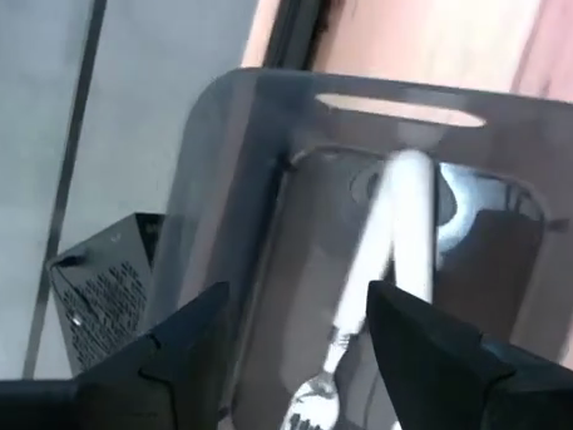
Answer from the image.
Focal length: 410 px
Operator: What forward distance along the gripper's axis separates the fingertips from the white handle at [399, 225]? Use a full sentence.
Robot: The forward offset of the white handle at [399, 225] from the gripper's fingertips along the gripper's axis is 72 millimeters.
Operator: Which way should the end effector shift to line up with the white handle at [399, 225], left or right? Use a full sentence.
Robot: In the photo, the white handle at [399, 225] is found to the right of the gripper.
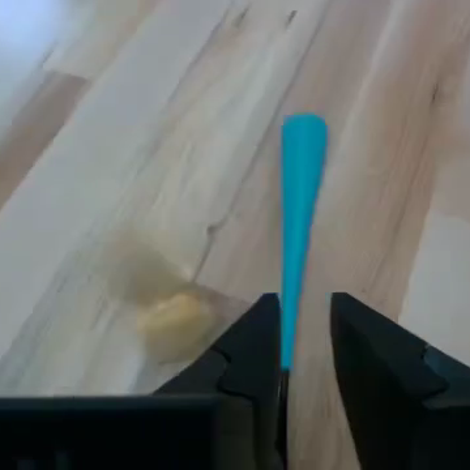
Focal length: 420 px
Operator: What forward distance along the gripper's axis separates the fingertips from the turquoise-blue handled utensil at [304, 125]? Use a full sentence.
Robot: The forward offset of the turquoise-blue handled utensil at [304, 125] from the gripper's fingertips along the gripper's axis is 95 millimeters.
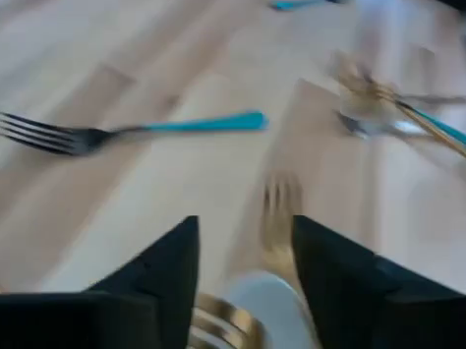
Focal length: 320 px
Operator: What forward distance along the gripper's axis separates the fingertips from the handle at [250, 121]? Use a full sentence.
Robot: The forward offset of the handle at [250, 121] from the gripper's fingertips along the gripper's axis is 195 millimeters.
